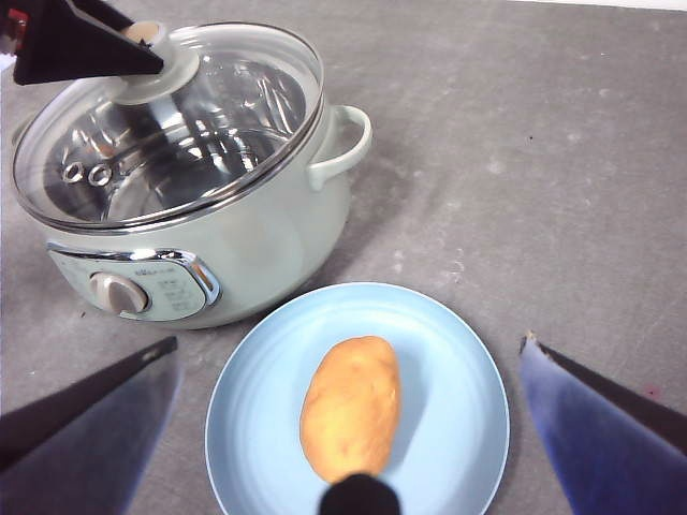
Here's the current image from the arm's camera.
Along the tool axis, the handle at 323,171 sits beyond the tool tip by 220 mm.
The end-effector-frame vertical offset from the gripper line to the potato comes out to 115 mm down.
Lining up the fingers on the handle at 323,171 means moving them 19 mm left and 6 mm up.
Getting the fingertips onto the light-blue plate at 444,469 requires moving 60 mm right, 168 mm down and 125 mm forward.
Moving straight along its axis, the tool tip reaches the level of the potato after 120 mm.
